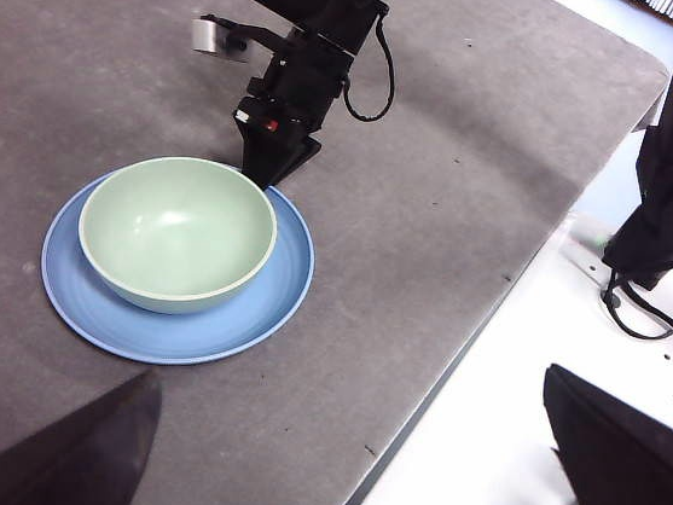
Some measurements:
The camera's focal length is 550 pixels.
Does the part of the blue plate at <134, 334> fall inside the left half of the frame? yes
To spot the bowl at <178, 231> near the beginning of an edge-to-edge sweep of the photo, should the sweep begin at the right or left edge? left
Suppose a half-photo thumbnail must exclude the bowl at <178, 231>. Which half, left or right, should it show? right
